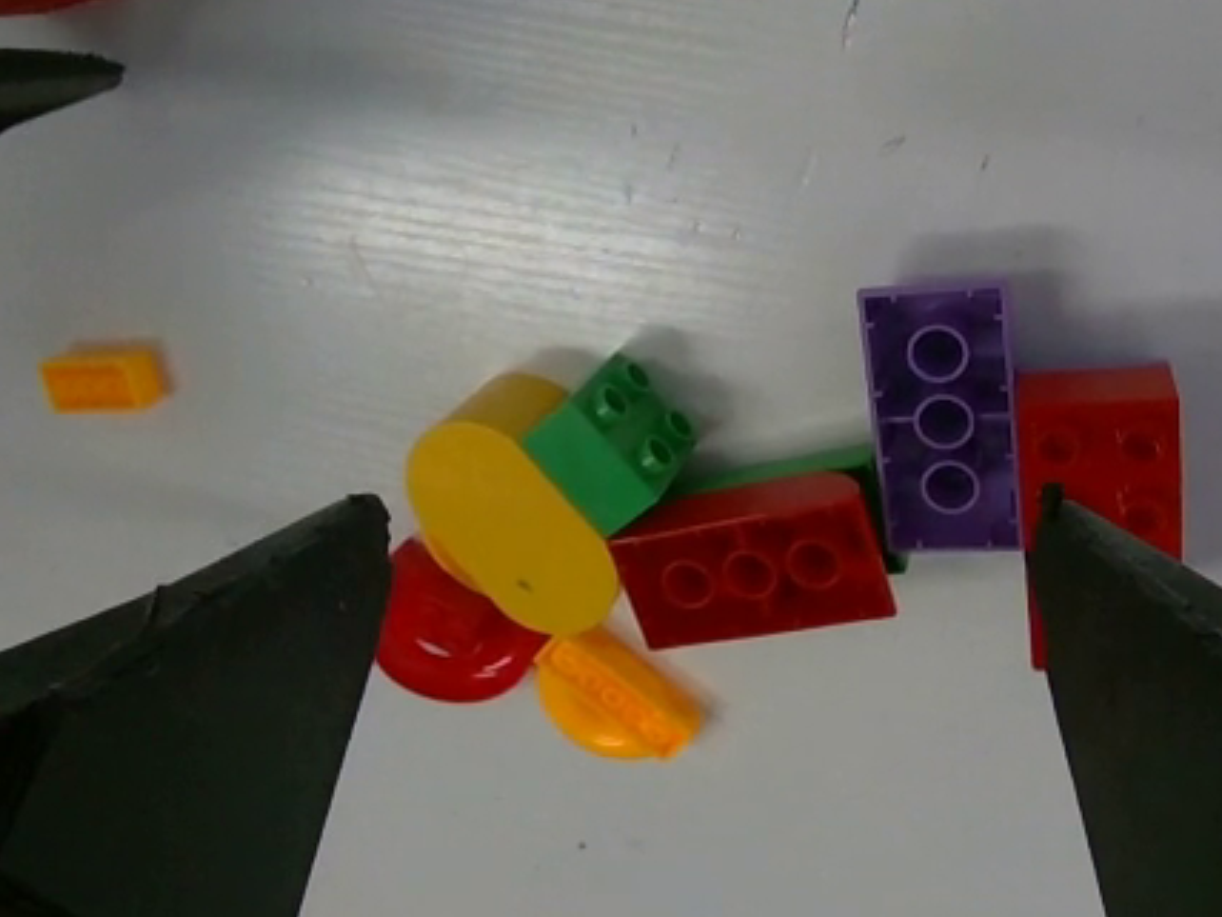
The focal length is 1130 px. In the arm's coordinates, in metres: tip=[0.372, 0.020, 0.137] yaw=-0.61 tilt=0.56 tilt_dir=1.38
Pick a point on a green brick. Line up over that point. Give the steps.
Green brick: at (618, 441)
Going straight down, the gripper lands at: (859, 275)
Error right in the image ≈ -0.051 m
Error up in the image ≈ -0.037 m
Image right, in the arm's axes = (cos(yaw), sin(yaw)) = (cos(-0.61), sin(-0.61)) = (0.820, -0.573)
Image up, in the arm's axes = (-sin(yaw), cos(yaw)) = (0.573, 0.820)
Move = error right · image right + error up · image up = -0.051 · (0.820, -0.573) + (-0.037) · (0.573, 0.820) = (-0.063, -0.001) m
Goal = tip + move = (0.372, 0.020) + (-0.063, -0.001) = (0.309, 0.019) m
Distance to move = √((-0.063)² + (-0.001)²) = 0.063 m
Lined up already (within 0.02 m)? 0.063 ≥ 0.02, so no
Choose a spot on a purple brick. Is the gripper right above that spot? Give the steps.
Purple brick: at (935, 341)
Going straight down, the gripper lands at: (859, 275)
Error right in the image ≈ 0.020 m
Error up in the image ≈ -0.009 m
Image right, in the arm's axes = (cos(yaw), sin(yaw)) = (cos(-0.61), sin(-0.61)) = (0.820, -0.573)
Image up, in the arm's axes = (-sin(yaw), cos(yaw)) = (0.573, 0.820)
Move = error right · image right + error up · image up = 0.020 · (0.820, -0.573) + (-0.009) · (0.573, 0.820) = (0.011, -0.019) m
Goal = tip + move = (0.372, 0.020) + (0.011, -0.019) = (0.383, 0.001) m
Distance to move = √(0.011² + (-0.019)²) = 0.022 m
Lined up (within 0.02 m)? 0.022 ≥ 0.02, so no
